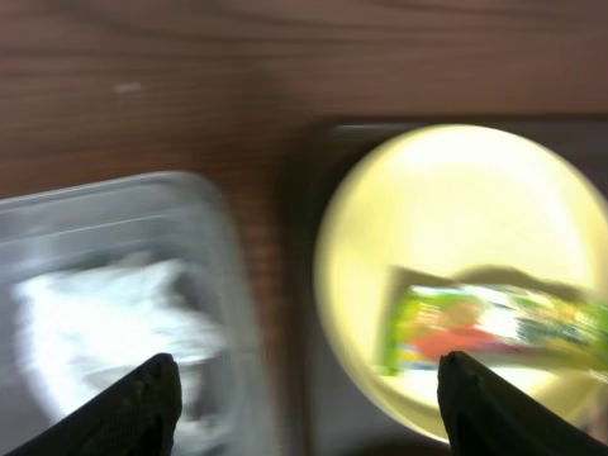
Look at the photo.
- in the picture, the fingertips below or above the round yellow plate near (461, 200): Below.
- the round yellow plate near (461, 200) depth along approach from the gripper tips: 17.5 cm.
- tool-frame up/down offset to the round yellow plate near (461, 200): Down by 2.8 cm.
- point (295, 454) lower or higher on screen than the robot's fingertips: Lower.
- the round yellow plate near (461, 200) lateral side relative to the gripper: Right.
